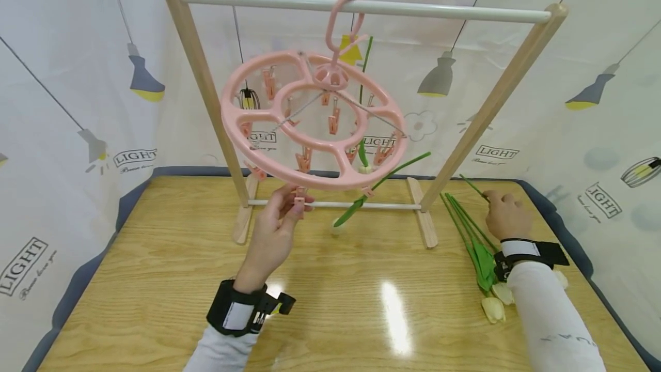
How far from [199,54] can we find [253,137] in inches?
10.90

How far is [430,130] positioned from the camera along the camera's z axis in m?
0.60

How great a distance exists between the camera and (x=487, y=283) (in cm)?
49.9

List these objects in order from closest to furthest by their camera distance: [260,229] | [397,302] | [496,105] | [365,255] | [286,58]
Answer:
[260,229]
[496,105]
[286,58]
[397,302]
[365,255]

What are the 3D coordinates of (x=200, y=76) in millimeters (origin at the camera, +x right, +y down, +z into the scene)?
(-172, -161, 344)

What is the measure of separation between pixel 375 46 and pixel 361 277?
48.8 cm

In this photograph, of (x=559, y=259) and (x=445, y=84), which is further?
(x=445, y=84)

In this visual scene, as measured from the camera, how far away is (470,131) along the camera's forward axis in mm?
432

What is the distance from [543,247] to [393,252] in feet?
0.84

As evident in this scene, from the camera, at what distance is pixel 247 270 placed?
1.047ft

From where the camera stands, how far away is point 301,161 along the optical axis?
0.42 m

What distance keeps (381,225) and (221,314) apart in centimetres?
39.9

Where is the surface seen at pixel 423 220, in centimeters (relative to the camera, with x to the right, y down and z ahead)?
(22.0, 8.8, 60.9)

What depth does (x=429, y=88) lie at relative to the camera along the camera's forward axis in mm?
529

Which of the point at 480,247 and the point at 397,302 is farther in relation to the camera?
the point at 480,247

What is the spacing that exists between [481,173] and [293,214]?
1.892ft

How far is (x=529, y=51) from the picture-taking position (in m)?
0.32

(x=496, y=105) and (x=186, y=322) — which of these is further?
(x=186, y=322)

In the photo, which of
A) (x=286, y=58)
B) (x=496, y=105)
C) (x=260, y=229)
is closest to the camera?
(x=260, y=229)

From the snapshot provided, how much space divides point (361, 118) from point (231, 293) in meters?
0.34

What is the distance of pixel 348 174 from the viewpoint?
358 mm

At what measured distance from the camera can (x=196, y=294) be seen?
485 mm

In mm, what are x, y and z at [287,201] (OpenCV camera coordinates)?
(-62, 24, 379)
